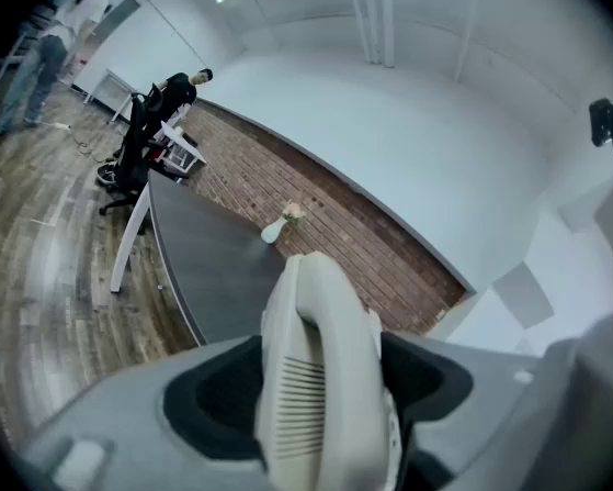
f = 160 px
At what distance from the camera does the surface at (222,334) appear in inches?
Approximately 12.3 inches
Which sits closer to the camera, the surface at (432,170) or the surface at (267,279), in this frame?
The surface at (267,279)
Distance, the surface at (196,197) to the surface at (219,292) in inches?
Approximately 25.3 inches
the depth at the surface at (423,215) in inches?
Approximately 31.6 inches
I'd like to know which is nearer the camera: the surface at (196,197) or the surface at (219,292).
The surface at (219,292)
